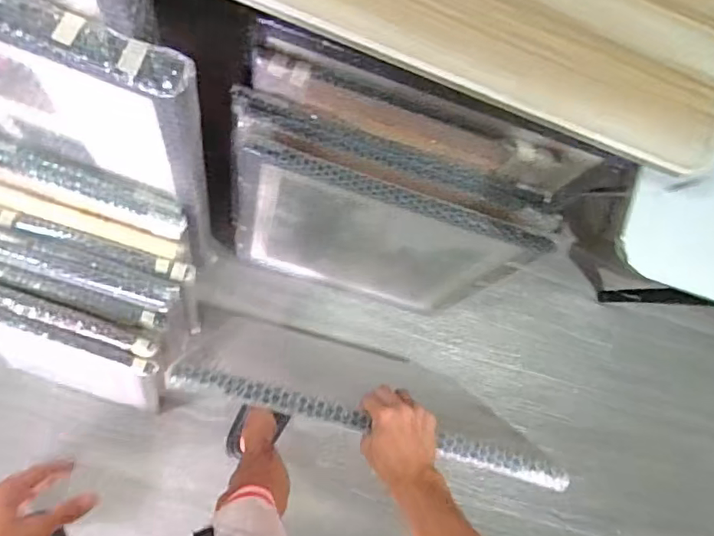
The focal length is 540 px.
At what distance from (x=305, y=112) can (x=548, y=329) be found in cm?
93.1

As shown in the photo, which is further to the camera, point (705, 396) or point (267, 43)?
point (705, 396)

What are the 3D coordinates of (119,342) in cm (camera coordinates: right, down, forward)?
(-36.5, 11.5, 82.5)

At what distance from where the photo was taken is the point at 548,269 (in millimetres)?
1328

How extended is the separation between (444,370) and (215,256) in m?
0.599

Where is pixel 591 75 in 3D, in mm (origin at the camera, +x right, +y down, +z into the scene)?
(233, -192, 537)

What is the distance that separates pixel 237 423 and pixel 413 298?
486 mm

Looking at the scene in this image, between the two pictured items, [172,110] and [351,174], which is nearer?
[172,110]

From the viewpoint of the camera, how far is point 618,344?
4.485 feet

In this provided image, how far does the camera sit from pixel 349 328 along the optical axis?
1223mm

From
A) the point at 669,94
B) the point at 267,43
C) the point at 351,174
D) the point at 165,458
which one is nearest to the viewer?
the point at 669,94

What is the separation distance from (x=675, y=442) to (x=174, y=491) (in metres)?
1.267

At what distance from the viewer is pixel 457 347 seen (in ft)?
4.230

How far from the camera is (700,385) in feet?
4.609

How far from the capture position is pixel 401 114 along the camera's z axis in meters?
0.699

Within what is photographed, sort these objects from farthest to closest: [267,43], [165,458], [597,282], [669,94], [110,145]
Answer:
[597,282] > [165,458] > [110,145] > [267,43] > [669,94]

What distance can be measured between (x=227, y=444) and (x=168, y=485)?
147 mm

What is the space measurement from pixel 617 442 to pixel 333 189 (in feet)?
3.724

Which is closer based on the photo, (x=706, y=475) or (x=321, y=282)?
(x=321, y=282)

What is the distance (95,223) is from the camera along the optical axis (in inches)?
31.08

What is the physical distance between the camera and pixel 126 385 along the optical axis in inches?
46.19

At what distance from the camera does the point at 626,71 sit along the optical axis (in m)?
0.534

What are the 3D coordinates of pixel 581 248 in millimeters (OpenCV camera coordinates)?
(541, -47, 1300)
